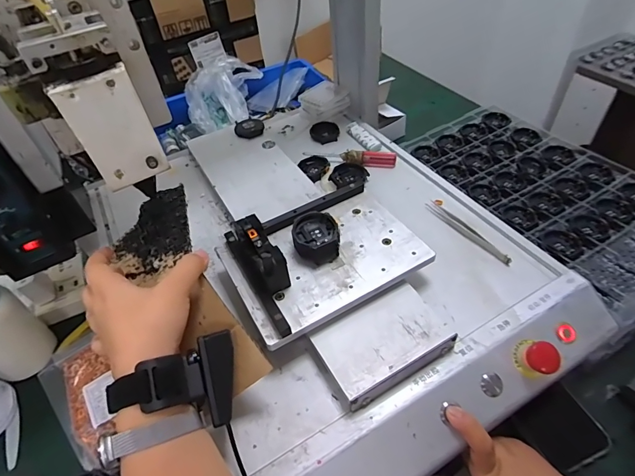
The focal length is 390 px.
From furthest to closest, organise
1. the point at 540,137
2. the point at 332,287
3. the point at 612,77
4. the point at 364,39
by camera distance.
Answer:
the point at 612,77 > the point at 540,137 > the point at 364,39 > the point at 332,287

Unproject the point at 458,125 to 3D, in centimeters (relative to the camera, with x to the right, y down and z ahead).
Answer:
(27.4, -21.9, 75.8)

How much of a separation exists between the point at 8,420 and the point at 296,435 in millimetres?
436

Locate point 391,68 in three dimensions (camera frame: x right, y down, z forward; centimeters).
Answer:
(20.4, -47.0, 107.9)

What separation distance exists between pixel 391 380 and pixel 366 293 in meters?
0.084

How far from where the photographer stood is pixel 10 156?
1.449 ft

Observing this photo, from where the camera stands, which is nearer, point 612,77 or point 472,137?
point 472,137

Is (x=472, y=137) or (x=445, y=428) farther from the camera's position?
(x=472, y=137)

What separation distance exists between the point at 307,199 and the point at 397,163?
0.163 metres

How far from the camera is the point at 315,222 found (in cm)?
42.7

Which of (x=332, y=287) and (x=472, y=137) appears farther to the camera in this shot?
(x=472, y=137)

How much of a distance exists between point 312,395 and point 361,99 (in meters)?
0.489

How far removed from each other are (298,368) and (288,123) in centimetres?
45.2

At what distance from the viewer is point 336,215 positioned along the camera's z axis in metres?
0.465

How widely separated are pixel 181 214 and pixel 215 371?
0.538 feet

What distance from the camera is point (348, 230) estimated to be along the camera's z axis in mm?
447

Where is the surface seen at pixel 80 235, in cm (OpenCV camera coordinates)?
(-32.2, -0.4, 53.1)

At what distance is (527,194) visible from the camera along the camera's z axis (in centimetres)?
62.3

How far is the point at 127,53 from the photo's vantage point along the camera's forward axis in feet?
1.169

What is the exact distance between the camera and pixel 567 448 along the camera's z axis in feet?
1.619

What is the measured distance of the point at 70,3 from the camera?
1.001 ft

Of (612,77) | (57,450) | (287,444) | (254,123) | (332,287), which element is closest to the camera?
(287,444)

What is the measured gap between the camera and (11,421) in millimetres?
516
